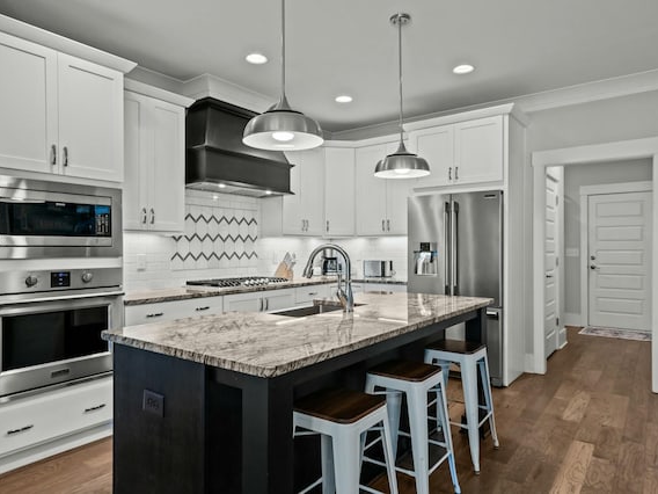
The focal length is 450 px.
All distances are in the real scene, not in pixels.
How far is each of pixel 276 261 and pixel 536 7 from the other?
350 cm

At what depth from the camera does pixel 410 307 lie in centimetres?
265

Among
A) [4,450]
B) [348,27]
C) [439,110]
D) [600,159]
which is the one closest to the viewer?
[4,450]

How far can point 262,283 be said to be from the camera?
14.0ft

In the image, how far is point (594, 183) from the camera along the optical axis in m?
6.89

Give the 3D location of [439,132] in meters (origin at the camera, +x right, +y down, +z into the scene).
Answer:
(1.11, -1.14, 4.53)

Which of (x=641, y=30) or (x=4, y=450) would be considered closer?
(x=4, y=450)

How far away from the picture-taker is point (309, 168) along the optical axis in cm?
520

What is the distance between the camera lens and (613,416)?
335cm

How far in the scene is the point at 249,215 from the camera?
4.91 m

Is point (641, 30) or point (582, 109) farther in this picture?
point (582, 109)

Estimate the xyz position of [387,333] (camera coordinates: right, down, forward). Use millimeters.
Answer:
(250, 369, 1940)

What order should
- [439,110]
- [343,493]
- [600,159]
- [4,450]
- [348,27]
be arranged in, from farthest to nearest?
[439,110], [600,159], [348,27], [4,450], [343,493]

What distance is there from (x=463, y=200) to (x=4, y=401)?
3.78 m

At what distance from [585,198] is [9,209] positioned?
286 inches

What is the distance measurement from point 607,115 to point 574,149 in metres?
0.39

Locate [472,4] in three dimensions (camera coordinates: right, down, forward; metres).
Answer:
(0.88, -1.49, 2.79)

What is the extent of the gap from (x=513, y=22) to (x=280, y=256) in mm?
3315

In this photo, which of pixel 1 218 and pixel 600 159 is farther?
pixel 600 159

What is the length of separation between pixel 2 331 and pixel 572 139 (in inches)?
187

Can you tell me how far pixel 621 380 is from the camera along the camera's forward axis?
424cm

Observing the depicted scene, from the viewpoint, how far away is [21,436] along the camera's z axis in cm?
256

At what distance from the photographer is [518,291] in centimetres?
444
